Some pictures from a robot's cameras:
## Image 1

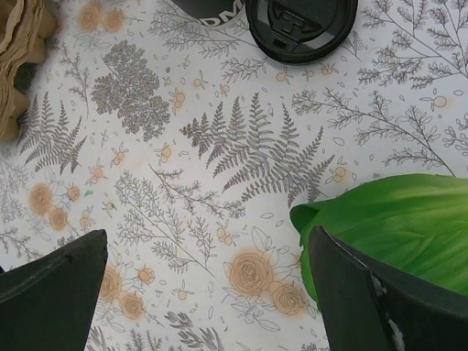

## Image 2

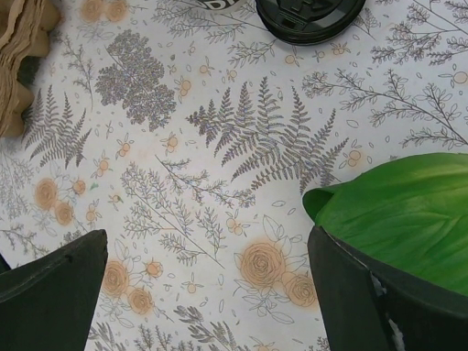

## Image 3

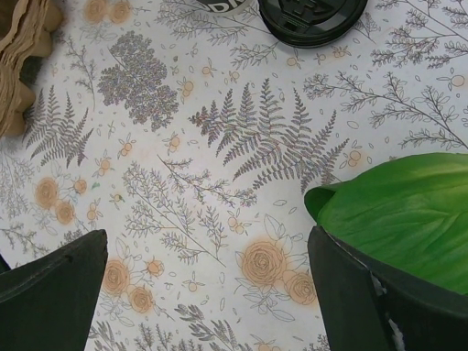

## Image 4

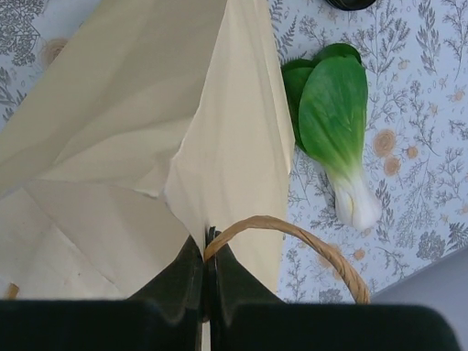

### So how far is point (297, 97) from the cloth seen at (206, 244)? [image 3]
Roughly 16.3 cm in a straight line.

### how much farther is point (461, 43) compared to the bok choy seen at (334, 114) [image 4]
Point (461, 43) is 11.9 cm farther back.

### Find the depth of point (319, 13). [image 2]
30.7 cm.

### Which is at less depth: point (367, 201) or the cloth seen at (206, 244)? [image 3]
Point (367, 201) is nearer.

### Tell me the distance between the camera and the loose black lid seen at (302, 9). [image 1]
About 32.3 cm.

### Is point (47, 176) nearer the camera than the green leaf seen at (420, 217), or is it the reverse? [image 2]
The green leaf seen at (420, 217) is in front.

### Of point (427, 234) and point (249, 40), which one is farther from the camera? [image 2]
Point (249, 40) is further.

